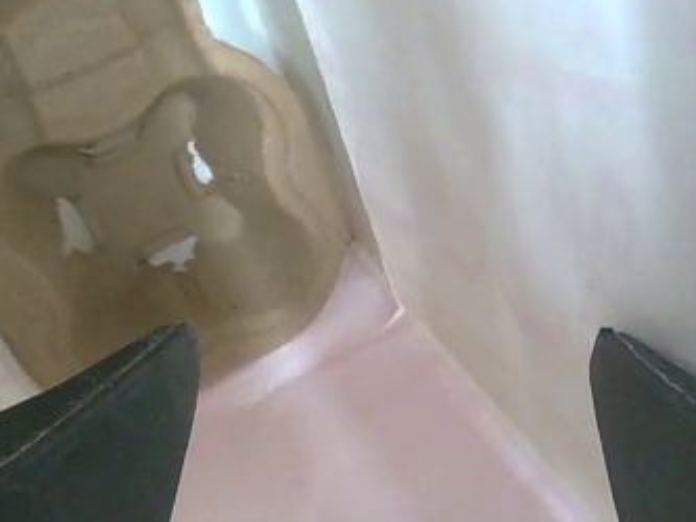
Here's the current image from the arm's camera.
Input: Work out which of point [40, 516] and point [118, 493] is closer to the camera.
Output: point [40, 516]
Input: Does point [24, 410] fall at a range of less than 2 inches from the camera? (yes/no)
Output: no
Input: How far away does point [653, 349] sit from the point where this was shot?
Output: 5.2 inches
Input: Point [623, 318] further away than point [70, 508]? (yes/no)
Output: yes
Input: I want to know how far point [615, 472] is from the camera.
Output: 5.2 inches
